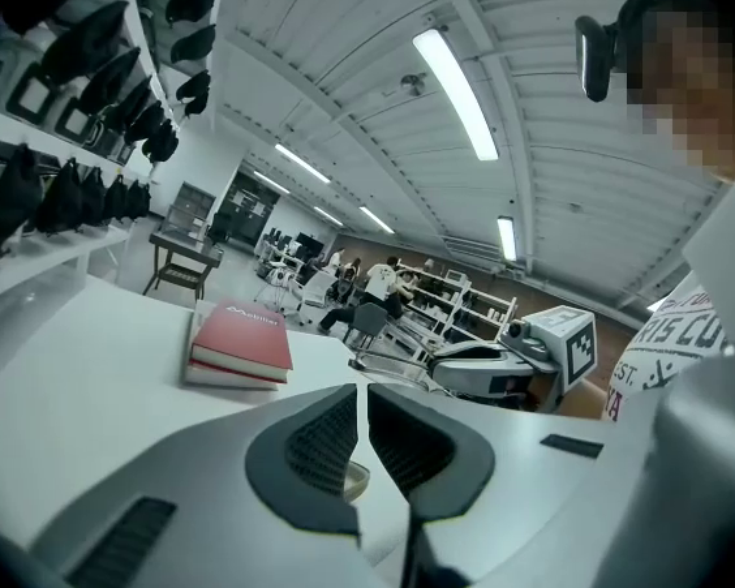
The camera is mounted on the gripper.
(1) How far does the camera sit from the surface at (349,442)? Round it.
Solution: approximately 4 inches
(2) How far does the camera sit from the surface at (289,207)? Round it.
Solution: approximately 168 inches
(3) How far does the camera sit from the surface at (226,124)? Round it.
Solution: approximately 109 inches
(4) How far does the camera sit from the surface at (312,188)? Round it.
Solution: approximately 171 inches
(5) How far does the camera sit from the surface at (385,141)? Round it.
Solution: approximately 90 inches
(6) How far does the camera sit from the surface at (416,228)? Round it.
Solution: approximately 171 inches
